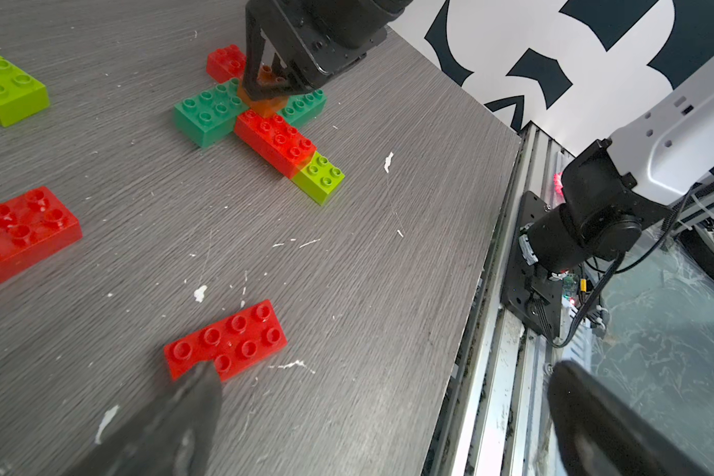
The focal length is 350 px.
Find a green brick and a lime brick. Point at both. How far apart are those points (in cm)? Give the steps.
Green brick: at (6, 91), depth ≈ 22.9 cm
Lime brick: at (319, 177), depth ≈ 32.2 cm
Offset in the image plane ≈ 19.9 cm
Depth offset = 32.2 - 22.9 = 9.3 cm
Straight-line distance = √(offset in the image plane² + depth offset²) = √(19.9² + 9.3²) = 22.0 cm
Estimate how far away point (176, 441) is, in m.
0.079
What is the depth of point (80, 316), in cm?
20.0
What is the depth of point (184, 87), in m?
0.331
